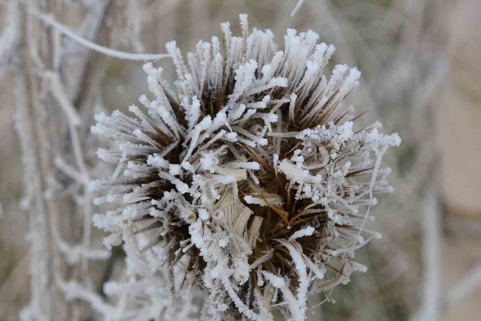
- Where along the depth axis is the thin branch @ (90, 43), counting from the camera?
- Around 15.6 centimetres.
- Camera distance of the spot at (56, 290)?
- Around 19.6 centimetres.
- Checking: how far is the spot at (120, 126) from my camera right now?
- Around 13.2 centimetres.
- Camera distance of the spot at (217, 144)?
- Around 13.0 centimetres.
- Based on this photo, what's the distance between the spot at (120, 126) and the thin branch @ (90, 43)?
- Around 3.0 centimetres.
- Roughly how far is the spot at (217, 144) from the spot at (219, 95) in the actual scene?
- Around 0.8 centimetres.
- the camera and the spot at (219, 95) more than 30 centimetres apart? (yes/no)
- No.
